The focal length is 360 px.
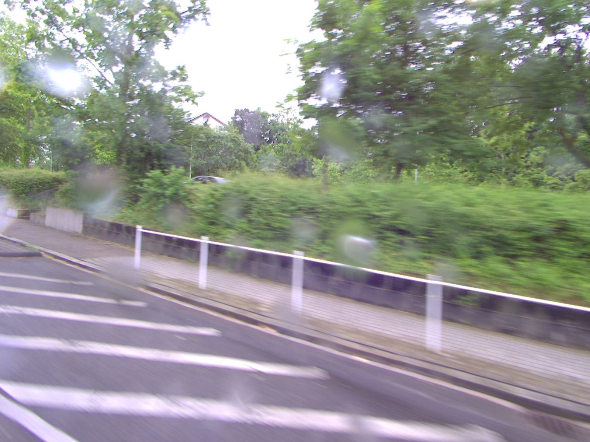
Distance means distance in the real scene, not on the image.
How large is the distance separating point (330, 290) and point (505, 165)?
704 centimetres

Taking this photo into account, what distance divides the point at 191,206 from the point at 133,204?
3152 mm

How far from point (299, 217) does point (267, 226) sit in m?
0.87

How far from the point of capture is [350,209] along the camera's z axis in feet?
25.9

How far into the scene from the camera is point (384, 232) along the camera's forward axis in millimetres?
7524

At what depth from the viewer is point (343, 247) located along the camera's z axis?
773 cm

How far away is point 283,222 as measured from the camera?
8504mm

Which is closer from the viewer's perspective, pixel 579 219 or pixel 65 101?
pixel 579 219

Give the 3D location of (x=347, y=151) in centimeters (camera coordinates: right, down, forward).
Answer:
(161, -203, 1102)

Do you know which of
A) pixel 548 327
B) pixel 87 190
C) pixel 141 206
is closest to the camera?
pixel 548 327

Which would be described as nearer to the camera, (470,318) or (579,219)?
(470,318)

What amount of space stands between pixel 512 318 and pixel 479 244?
138 cm

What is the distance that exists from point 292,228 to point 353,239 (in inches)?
62.4

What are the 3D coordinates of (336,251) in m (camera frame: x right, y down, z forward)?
(0.90, 0.62, 7.77)

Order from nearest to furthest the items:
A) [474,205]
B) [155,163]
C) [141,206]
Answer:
[474,205], [141,206], [155,163]

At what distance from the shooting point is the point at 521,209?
6.93 metres

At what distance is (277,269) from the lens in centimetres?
806

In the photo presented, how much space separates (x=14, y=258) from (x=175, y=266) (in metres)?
3.41

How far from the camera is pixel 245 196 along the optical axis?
9445 mm

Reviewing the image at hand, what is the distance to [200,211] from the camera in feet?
33.2

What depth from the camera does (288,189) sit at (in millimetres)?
9154

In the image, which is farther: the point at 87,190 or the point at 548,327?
the point at 87,190

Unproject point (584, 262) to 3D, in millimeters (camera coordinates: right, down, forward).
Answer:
(5121, 698, 6101)
